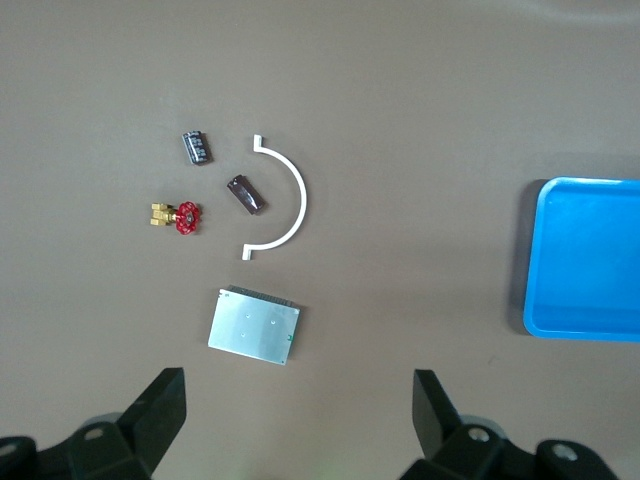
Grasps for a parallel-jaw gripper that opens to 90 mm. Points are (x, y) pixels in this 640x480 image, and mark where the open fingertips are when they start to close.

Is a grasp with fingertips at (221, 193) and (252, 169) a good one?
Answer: Yes

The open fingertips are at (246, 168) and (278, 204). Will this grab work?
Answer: No

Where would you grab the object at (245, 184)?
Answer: [[237, 204], [259, 184]]

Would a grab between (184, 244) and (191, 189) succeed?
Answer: Yes

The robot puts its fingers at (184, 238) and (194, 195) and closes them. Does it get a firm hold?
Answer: Yes

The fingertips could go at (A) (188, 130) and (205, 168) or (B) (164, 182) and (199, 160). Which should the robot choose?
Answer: A

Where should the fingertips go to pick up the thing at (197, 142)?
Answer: [[184, 152], [212, 144]]

